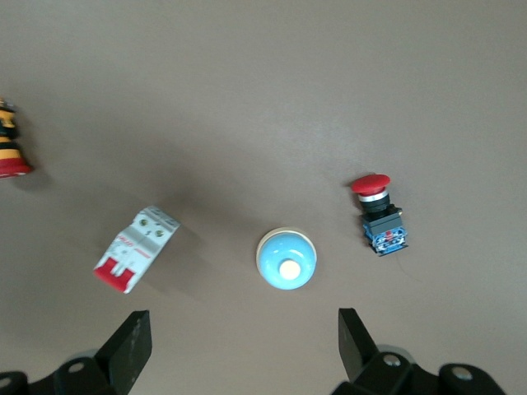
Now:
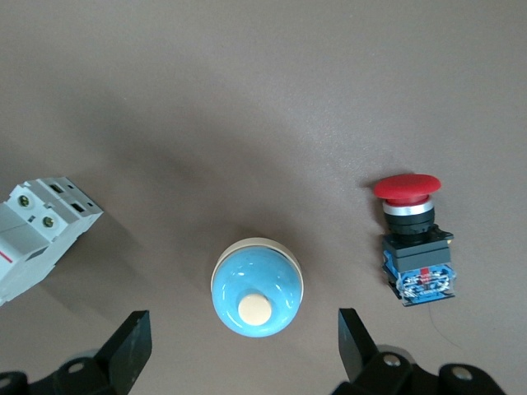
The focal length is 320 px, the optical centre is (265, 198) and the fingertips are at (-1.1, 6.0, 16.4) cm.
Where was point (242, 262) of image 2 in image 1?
[276, 244]
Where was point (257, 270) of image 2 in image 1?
[286, 247]
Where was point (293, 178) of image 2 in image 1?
[300, 187]
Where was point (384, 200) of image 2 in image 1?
[358, 193]
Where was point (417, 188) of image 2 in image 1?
[377, 184]
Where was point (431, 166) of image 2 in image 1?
[385, 168]
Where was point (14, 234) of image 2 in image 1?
[145, 242]
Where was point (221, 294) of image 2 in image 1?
[267, 265]
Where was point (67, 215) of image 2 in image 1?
[167, 228]
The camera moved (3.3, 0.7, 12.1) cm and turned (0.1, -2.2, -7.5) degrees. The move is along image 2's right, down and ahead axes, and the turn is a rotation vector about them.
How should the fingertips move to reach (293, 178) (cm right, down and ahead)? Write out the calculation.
Match in image 1: (300, 187)
Lens distortion: small
Without the rotation = (300, 187) rotated by (-0.1, 2.2, 7.5) degrees = (314, 193)
Disparity in x = 314 − 293 = 21 px
Pixels from centre = 314 − 265 = 49 px
Depth = (focal length × move right − pixels from centre × move ahead) / disparity = (320 × 3.3 − 49 × 12.1) / 21 = (1056 − 592.9) / 21 = 463.1 / 21 = 22.1 cm
Right of the camera = (x − centre x) × depth / focal length = (293 − 265) × 22.1 / 320 = 1.9 cm
Down from the camera = (y − centre y) × depth / focal length = (178 − 198) × 22.1 / 320 = -1.4 cm
Offset = (right, down, depth) − fingertips = (1.9, -1.4, 22.1) − (-1.1, 6.0, 16.4) = (3.0, -7.4, 5.7) cm
Would closing now pinch that exact spot? no
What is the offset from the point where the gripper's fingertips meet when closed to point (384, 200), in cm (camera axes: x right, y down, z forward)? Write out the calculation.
Match in image 1: (358, 193)
Lens distortion: small, but there's too little parallax to triangulate reliably
Depth by eye ≈ 20.2 cm
Right of the camera = (x − centre x) × depth / focal length = (384 − 265) × 20.2 / 320 = 7.5 cm
Down from the camera = (y − centre y) × depth / focal length = (200 − 198) × 20.2 / 320 = 0.1 cm
Offset = (right, down, depth) − fingertips = (7.5, 0.1, 20.2) − (-1.1, 6.0, 16.4) = (8.6, -5.9, 3.8) cm
Would closing now pinch that exact spot? no
